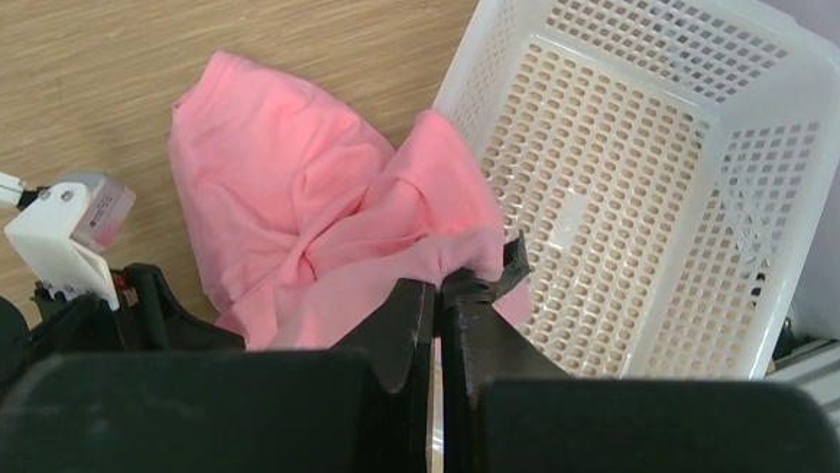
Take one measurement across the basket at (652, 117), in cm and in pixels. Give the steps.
Real span ~ 26.5 cm
Opposite edges: (437, 97), (812, 233)
Apparent span = sqrt((812 - 437)**2 + (233 - 97)**2) = 399 px
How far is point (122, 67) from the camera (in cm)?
44.8
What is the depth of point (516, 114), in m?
0.47
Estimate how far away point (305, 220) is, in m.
0.43
